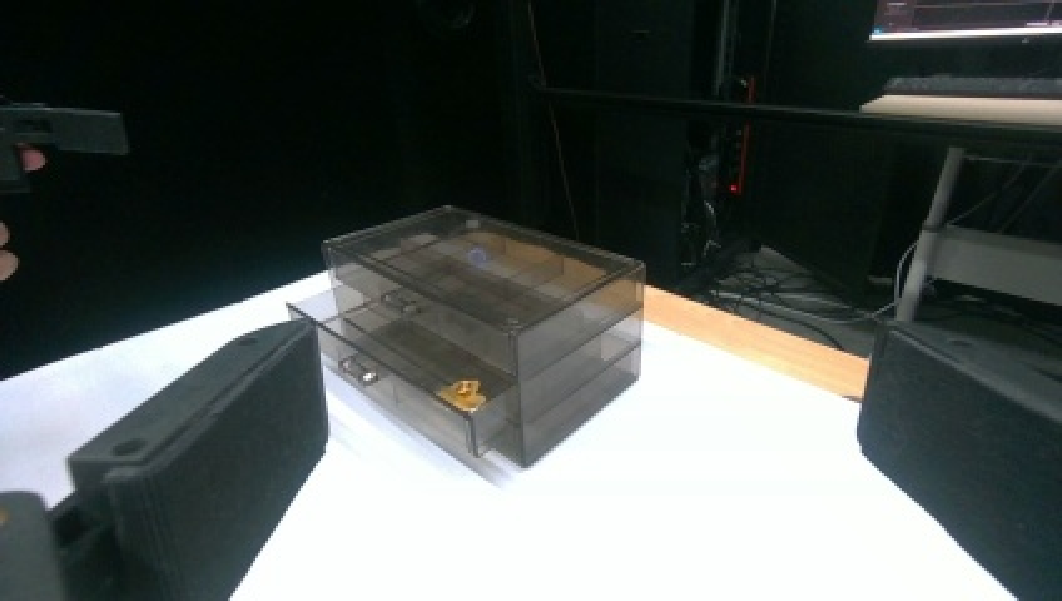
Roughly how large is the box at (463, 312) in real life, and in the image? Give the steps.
Actual size ≈ 25.5 cm
Edges: (334, 239), (613, 398)
Size in the image = sqrt((613 - 334)^2 + (398 - 239)^2) = 321 px
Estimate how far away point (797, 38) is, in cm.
192.9
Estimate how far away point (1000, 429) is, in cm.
6.4
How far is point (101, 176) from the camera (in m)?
0.877
